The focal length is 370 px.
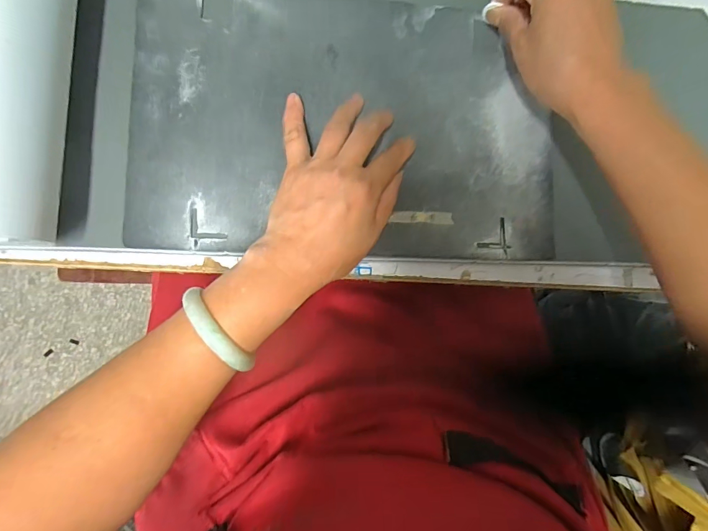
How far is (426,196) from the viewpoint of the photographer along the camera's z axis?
31.4 centimetres

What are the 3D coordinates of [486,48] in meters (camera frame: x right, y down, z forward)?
(0.119, -0.196, 0.331)

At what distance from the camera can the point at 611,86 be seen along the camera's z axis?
0.259m

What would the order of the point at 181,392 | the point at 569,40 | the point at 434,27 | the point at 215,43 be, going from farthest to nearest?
1. the point at 434,27
2. the point at 215,43
3. the point at 569,40
4. the point at 181,392

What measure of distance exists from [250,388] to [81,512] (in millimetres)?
164

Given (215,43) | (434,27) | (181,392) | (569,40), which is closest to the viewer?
(181,392)

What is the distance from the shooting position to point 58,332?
3.132 ft

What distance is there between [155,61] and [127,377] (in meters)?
0.236

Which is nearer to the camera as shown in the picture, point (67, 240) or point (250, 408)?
point (67, 240)

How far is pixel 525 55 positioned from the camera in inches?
11.23

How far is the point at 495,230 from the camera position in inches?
12.71

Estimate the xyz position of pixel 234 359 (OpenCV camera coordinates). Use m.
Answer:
(-0.079, 0.061, 0.243)

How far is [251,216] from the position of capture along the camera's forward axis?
292 mm

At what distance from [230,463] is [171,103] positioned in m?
0.298

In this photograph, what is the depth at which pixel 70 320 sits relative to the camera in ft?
3.146

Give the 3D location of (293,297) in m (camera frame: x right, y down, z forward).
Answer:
(-0.043, 0.022, 0.259)

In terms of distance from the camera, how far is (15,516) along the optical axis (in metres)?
0.185

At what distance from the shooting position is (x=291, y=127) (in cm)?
28.4

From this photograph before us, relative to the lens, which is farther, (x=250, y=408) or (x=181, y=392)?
(x=250, y=408)

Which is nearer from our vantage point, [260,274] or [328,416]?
[260,274]

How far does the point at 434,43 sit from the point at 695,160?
21.4 cm

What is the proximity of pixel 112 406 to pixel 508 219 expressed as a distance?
12.59 inches

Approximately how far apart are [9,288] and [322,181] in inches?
43.53
